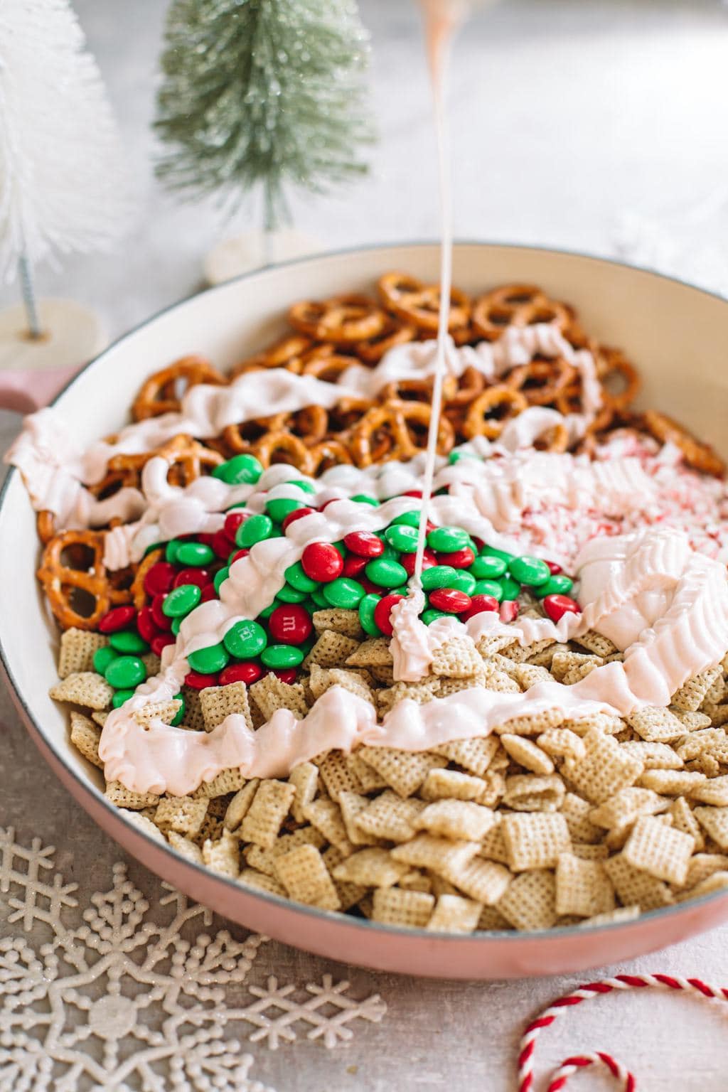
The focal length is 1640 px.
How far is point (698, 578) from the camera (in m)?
0.524
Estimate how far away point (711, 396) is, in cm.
62.2
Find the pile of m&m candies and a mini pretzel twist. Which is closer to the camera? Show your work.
Pile of m&m candies: pixel (313, 589), depth ~ 52.2 cm
Mini pretzel twist: pixel (173, 452), depth ~ 57.6 cm
Compare the depths: 52.2 < 57.6
Answer: pile of m&m candies
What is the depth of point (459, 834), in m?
0.462
